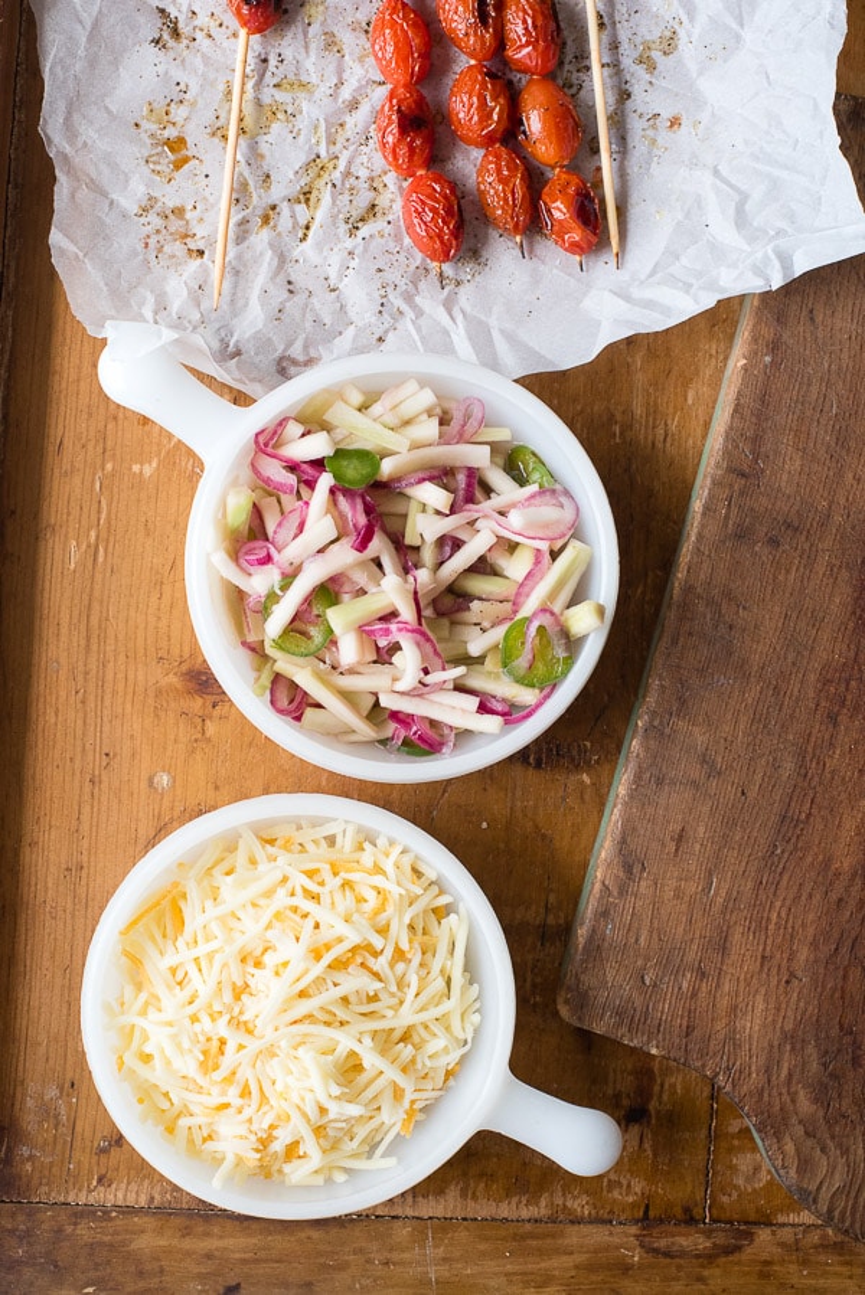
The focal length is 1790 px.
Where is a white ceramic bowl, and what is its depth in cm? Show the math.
Position in the image: (444, 1115)
Edges: (94, 934), (617, 1150)
Span in pixels = sqrt((617 - 94)^2 + (1150 - 934)^2) = 566 px
Actual span ≈ 16.4 cm
Distance from the camera = focal length * actual span / span in pixels = 1790 * 16.4 / 566 = 51.9 cm
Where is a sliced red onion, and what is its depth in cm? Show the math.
Position in the image: (537, 516)
Edges: (467, 510), (578, 512)
Span in pixels = sqrt((578 - 467)^2 + (512 - 510)^2) = 111 px
Actual span ≈ 3.2 cm
Distance from the camera = focal length * actual span / span in pixels = 1790 * 3.2 / 111 = 51.6 cm
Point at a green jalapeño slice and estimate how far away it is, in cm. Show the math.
Position in the image: (303, 630)
Edges: (291, 576), (306, 656)
Span in pixels = sqrt((306 - 291)^2 + (656 - 576)^2) = 81 px
Actual span ≈ 2.3 cm
Distance from the camera = focal length * actual span / span in pixels = 1790 * 2.3 / 81 = 50.8 cm
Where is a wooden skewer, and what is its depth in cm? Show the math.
Position in the image: (231, 160)
Edges: (214, 307), (242, 28)
Span in pixels = sqrt((242 - 214)^2 + (307 - 28)^2) = 280 px
Actual span ≈ 8.2 cm
Distance from the camera = focal length * actual span / span in pixels = 1790 * 8.2 / 280 = 52.4 cm
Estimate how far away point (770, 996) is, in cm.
54.6
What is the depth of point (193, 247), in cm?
54.2
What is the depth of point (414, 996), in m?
0.511
